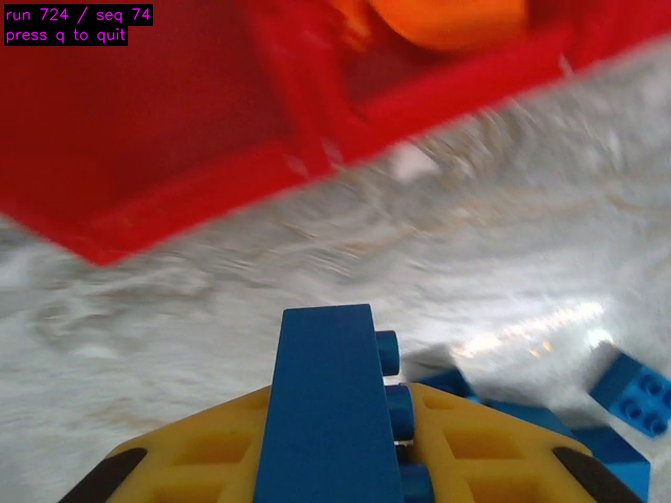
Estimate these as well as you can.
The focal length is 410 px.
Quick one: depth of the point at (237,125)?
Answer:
The camera is 20.5 centimeters from the point at (237,125).
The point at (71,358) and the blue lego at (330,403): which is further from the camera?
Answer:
The point at (71,358), it's more distant.
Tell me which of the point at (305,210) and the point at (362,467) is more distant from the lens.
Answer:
The point at (305,210) lies farther out.
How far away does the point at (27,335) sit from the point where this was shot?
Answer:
Looks like 22.5 centimeters.
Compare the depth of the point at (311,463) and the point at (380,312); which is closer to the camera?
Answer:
Looks like the point at (311,463).
